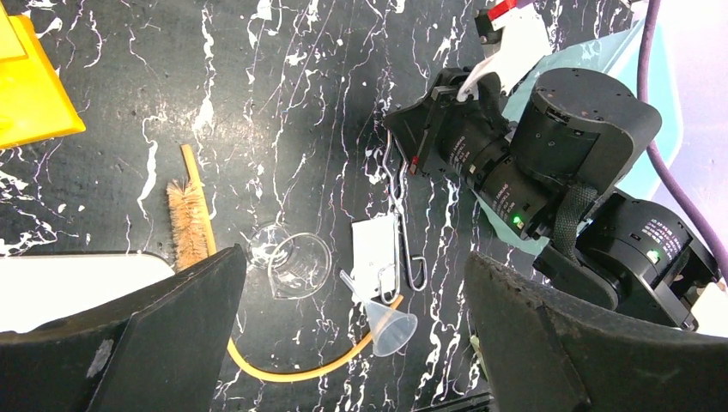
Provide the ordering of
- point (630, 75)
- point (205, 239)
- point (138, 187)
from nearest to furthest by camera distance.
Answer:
point (138, 187) < point (205, 239) < point (630, 75)

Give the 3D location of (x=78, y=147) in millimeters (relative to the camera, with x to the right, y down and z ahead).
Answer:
(-208, -47, 274)

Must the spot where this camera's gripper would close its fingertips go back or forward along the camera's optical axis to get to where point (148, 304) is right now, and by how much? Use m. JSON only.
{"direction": "back", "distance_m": 0.063}

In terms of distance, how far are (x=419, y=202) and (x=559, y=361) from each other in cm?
39.4

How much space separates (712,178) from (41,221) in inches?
34.80

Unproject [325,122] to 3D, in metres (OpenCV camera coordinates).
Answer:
(-0.032, -0.089, 0.381)

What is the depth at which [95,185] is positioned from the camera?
0.929 feet

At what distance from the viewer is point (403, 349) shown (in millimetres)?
493

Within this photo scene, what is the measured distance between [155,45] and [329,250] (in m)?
0.25

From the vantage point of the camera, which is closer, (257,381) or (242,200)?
(242,200)

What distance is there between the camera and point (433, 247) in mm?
494

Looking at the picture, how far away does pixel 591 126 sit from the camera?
0.21m

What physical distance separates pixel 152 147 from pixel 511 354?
302 mm

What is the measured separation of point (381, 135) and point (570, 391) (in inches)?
14.49

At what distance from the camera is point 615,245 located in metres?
0.23

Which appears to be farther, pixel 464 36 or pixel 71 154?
pixel 464 36

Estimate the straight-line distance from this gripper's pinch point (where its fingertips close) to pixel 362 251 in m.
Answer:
0.28

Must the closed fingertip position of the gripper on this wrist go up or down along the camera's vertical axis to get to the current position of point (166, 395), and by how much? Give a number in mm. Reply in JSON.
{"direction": "down", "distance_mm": 28}

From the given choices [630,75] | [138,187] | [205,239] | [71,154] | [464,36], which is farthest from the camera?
[630,75]

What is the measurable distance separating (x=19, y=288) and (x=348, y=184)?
286 mm

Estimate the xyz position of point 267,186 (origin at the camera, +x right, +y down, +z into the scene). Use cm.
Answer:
(-8.7, -2.2, 35.7)

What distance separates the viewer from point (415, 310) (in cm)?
49.4

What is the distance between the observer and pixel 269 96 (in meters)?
0.34

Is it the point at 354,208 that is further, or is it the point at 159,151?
the point at 354,208

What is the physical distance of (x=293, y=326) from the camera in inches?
15.60

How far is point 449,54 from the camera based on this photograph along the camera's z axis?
0.46m

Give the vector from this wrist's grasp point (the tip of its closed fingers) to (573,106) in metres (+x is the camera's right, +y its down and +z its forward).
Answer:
(0.126, -0.077, 0.061)
